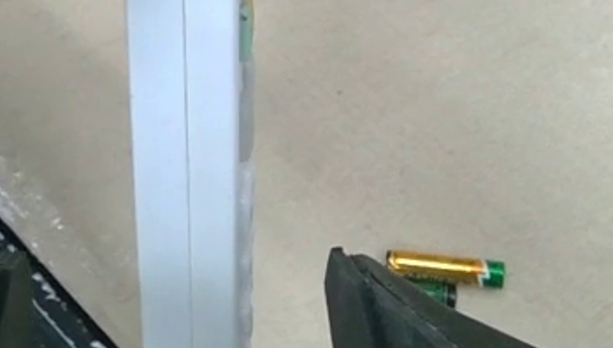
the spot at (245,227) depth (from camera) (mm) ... 143
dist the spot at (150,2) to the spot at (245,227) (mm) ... 46
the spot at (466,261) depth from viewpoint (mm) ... 300
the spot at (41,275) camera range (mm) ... 331
